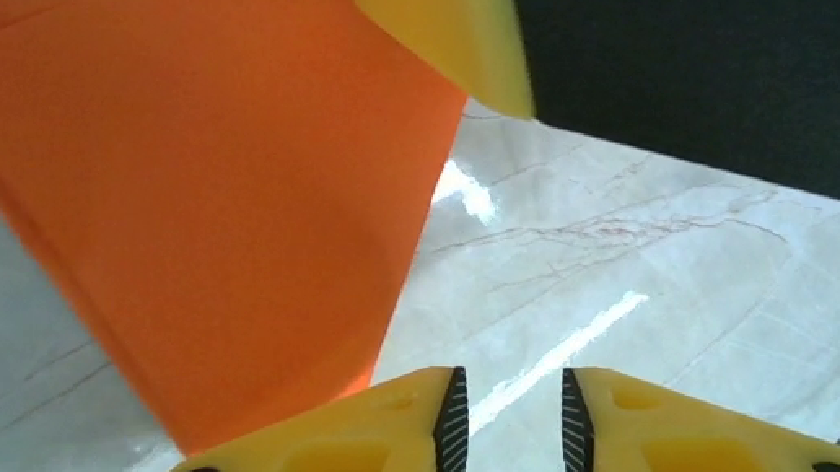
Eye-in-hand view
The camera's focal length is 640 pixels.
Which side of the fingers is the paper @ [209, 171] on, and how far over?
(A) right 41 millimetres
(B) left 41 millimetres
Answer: B
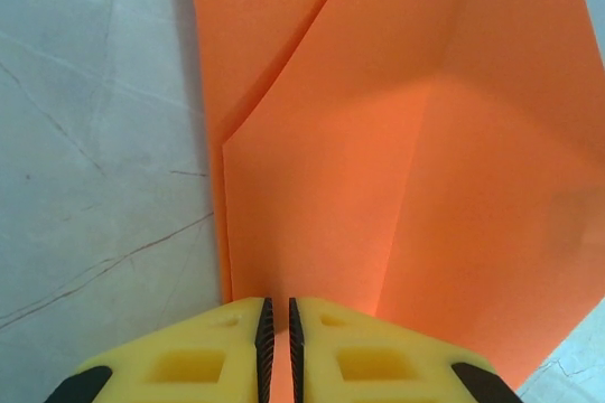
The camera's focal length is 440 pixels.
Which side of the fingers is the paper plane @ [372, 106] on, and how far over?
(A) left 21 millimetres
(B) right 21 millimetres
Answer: B
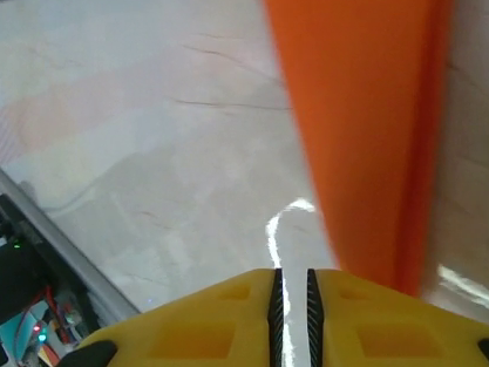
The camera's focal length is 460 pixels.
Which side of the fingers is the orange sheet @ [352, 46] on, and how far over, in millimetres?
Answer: Right 10 millimetres
